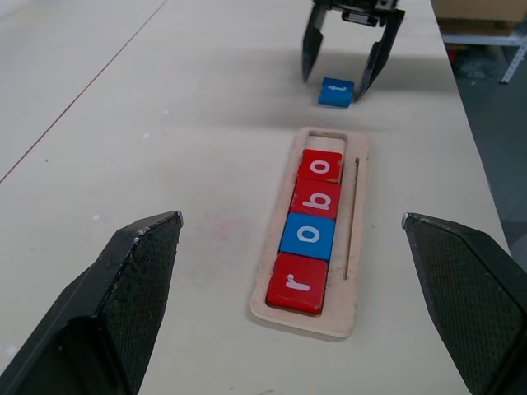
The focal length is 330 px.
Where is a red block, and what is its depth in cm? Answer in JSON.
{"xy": [297, 284], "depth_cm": 18.4}
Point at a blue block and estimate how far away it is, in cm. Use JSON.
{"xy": [308, 234], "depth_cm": 20.5}
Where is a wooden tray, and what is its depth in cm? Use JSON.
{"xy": [335, 321], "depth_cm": 17.4}
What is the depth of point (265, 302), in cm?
18.3
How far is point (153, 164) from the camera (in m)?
0.252
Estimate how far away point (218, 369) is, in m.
0.163
